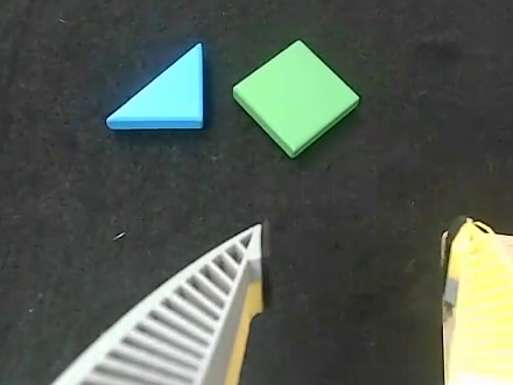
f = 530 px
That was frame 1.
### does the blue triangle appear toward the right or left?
left

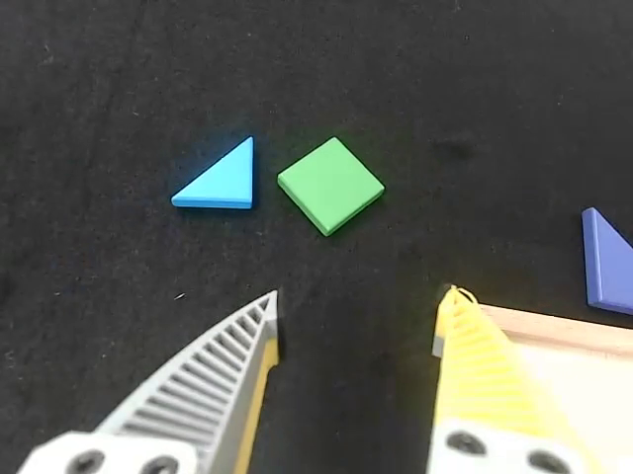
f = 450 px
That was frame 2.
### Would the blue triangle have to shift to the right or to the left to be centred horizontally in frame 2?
left

